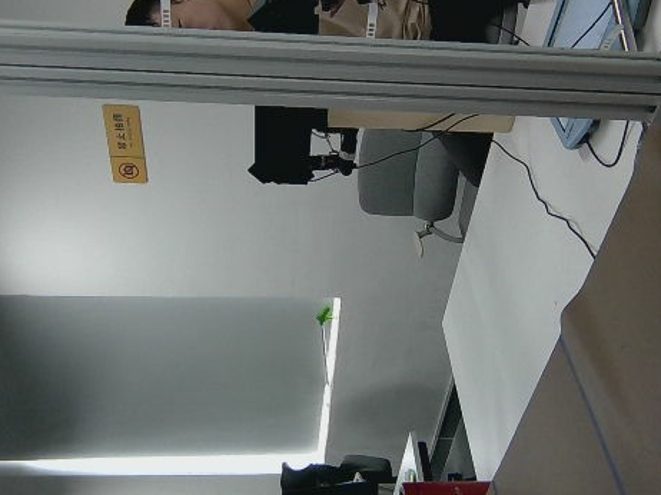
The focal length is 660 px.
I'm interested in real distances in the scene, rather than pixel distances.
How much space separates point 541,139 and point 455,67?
2.299ft

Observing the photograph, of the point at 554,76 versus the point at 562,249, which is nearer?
the point at 554,76

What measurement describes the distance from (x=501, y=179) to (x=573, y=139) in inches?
15.86

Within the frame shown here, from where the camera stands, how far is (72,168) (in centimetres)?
293.1

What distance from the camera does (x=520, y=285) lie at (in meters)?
1.340

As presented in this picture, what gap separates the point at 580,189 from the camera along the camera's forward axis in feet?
3.548

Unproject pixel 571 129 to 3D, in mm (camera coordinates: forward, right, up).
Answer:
(1048, 386, 189)

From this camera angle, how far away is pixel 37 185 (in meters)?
2.979

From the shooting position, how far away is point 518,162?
1352 millimetres

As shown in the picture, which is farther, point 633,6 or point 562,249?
point 562,249

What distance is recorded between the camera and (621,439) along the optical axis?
2.489ft

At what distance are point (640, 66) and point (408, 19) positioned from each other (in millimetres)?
1100

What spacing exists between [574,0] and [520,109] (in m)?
0.525

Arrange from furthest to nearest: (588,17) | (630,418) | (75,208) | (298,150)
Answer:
(75,208) → (298,150) → (588,17) → (630,418)

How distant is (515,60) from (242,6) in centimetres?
114.1

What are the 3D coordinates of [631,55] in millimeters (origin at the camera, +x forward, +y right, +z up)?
(620, 287, 183)

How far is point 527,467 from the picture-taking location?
1.039 metres

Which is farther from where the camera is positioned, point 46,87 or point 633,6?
point 633,6

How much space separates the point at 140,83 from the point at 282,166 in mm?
848

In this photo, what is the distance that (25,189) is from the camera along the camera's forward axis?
2.992m

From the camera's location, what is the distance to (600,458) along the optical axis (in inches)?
31.82

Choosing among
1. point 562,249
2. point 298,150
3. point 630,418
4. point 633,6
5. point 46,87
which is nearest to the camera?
point 46,87

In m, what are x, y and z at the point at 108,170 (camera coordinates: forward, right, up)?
(2.952, -0.993, 0.343)
